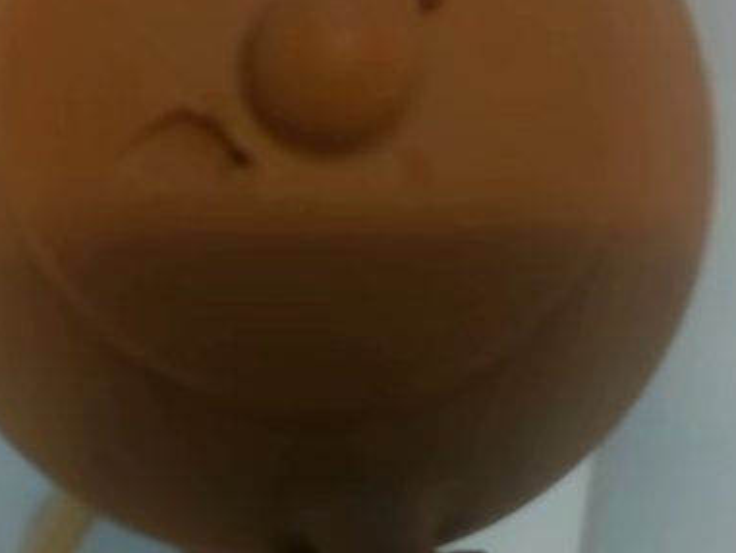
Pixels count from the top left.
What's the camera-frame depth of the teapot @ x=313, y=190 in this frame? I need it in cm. 11.2 centimeters
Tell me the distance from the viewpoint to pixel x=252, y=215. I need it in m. 0.112 meters
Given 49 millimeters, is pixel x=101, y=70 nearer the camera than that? No
